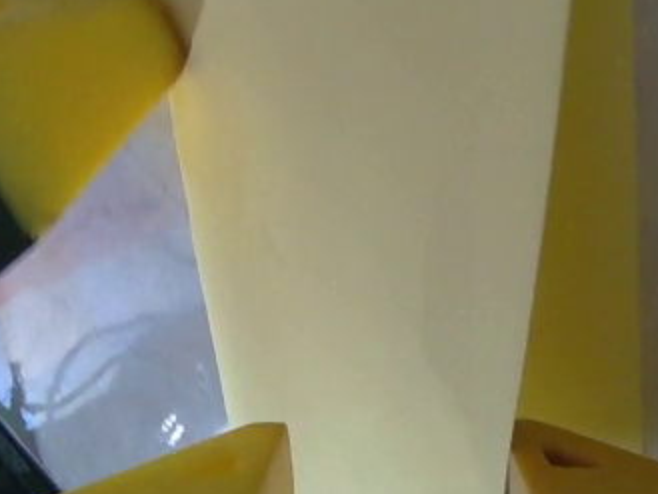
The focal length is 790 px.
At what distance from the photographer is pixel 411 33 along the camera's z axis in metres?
0.093

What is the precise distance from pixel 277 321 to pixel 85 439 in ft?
0.656

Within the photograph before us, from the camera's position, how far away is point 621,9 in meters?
0.071

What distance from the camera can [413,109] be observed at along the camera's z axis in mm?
99

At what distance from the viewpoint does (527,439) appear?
0.084 meters

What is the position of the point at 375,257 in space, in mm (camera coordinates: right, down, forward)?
(7, 1, 118)

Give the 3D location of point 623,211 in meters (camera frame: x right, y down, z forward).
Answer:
(0.031, -0.004, 0.081)

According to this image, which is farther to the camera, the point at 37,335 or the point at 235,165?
the point at 37,335

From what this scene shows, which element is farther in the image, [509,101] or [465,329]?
[465,329]

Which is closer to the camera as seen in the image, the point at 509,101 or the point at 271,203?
the point at 509,101

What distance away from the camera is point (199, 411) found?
0.681 feet

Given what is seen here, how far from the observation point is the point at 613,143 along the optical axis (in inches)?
3.08

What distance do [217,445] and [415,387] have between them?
45 millimetres

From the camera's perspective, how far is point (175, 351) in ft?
0.663

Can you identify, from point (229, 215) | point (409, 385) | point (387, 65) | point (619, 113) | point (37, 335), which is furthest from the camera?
point (37, 335)

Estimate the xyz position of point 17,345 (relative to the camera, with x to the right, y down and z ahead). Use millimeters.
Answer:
(-132, 41, 347)

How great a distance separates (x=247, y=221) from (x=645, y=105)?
0.085 meters

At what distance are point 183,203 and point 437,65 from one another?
8.4 cm

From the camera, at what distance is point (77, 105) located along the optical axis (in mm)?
122

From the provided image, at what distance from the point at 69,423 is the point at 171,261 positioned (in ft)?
0.590

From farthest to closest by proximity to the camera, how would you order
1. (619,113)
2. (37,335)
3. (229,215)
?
(37,335), (229,215), (619,113)

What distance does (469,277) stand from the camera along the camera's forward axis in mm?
104

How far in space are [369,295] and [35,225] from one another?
52 millimetres
